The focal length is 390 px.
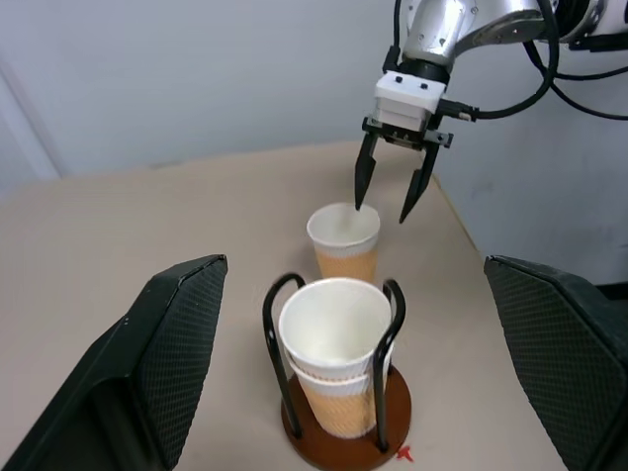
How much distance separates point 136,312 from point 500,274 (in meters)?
0.08

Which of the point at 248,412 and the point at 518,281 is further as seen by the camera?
the point at 248,412

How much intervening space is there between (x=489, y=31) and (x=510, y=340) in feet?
1.03

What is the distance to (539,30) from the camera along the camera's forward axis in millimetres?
313

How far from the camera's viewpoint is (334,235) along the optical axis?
40.7 cm

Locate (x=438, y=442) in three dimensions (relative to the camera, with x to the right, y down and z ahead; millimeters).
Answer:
(94, 156, 290)

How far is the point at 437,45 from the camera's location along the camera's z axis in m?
0.32

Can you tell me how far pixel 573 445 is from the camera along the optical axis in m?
0.07

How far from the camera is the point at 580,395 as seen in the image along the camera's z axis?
6.6 centimetres

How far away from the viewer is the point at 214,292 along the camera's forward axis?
9.3 cm

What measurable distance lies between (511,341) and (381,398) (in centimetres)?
18.1

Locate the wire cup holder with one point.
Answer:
(337, 454)

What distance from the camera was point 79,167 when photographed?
0.88m

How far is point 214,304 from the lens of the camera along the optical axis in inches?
3.66

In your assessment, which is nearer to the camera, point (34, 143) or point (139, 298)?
point (139, 298)

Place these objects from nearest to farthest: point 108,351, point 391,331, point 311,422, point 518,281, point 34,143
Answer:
point 108,351 → point 518,281 → point 391,331 → point 311,422 → point 34,143

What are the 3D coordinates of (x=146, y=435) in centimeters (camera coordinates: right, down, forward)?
(-2.7, 3.3, 6.3)
